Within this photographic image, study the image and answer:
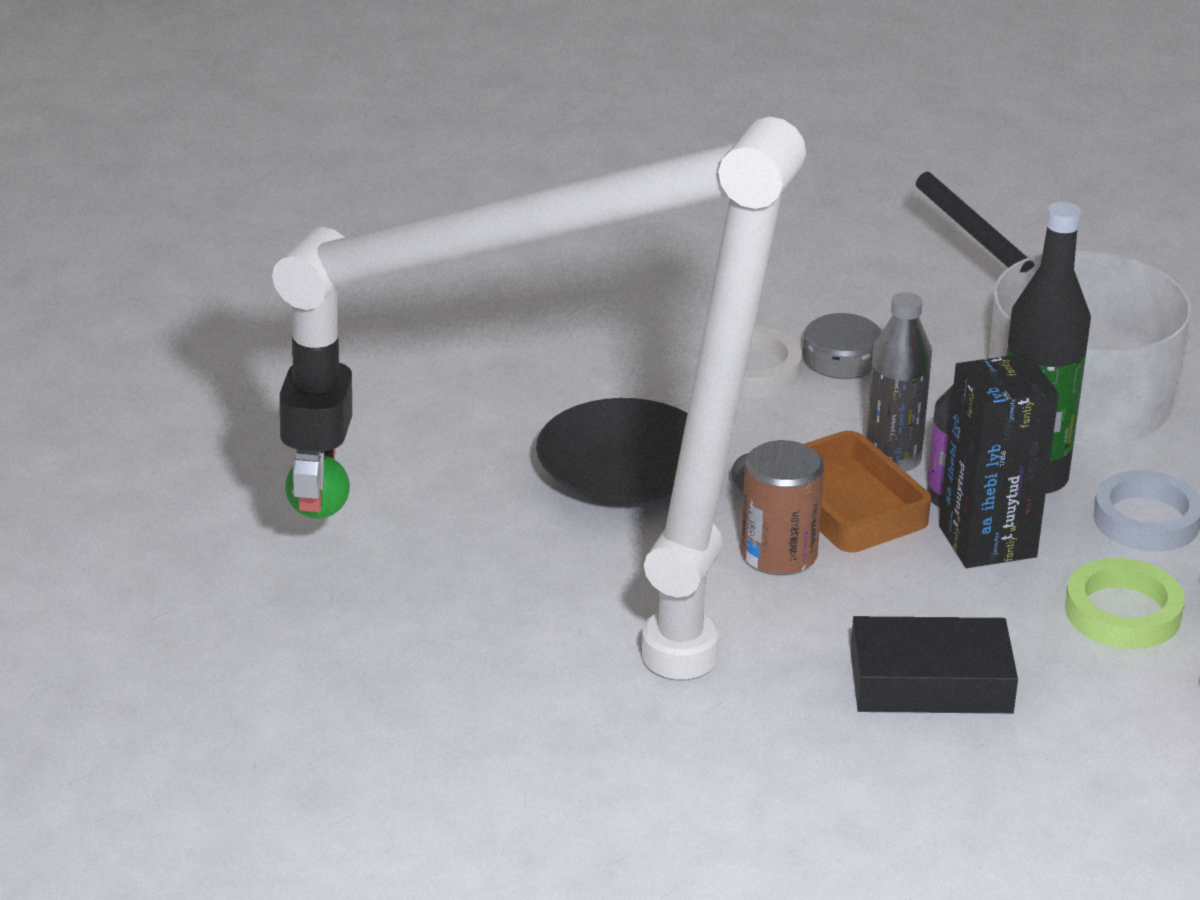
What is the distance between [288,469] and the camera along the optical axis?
258.5 cm

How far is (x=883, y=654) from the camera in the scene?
228.7 cm

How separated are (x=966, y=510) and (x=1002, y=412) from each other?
0.12 meters

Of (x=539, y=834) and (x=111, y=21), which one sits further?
(x=111, y=21)

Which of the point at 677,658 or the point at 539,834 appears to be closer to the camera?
the point at 539,834

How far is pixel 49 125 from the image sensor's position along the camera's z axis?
125.64 inches

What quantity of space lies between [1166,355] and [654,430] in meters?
0.52

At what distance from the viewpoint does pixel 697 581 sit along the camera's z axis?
2250 mm

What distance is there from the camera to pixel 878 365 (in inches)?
99.83

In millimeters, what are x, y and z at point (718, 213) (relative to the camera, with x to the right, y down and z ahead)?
(139, -277, 3025)

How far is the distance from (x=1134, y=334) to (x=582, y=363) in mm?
589

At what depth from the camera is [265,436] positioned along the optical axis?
8.638 feet

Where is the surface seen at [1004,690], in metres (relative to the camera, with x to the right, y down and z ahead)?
(0.355, 0.211, 2.269)

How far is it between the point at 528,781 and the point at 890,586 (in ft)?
1.43

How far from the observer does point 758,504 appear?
7.902 ft

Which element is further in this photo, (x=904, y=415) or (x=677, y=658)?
(x=904, y=415)

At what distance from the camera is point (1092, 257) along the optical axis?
2.73 meters

